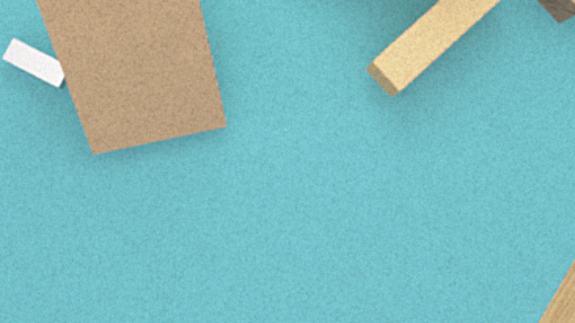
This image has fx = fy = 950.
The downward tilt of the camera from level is 87 degrees.
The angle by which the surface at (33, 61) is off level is 0 degrees.
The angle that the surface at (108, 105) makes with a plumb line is 41 degrees.
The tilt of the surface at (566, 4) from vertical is 1 degree.
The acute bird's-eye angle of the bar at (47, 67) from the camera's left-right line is 27 degrees.
